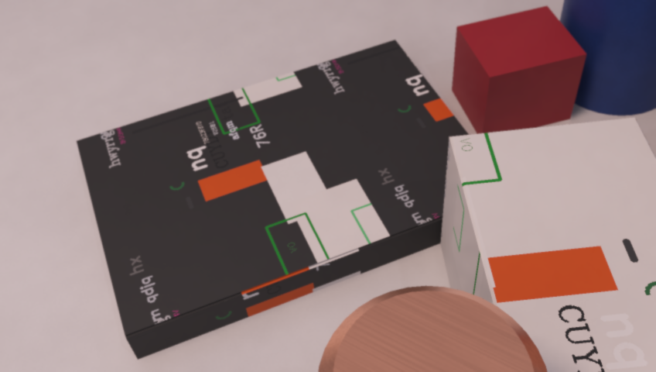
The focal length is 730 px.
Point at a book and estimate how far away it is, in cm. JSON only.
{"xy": [268, 193], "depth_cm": 35.4}
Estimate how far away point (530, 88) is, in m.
0.37
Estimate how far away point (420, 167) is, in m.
0.36
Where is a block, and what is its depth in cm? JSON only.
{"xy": [517, 71], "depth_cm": 36.2}
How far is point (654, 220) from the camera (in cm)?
26.0
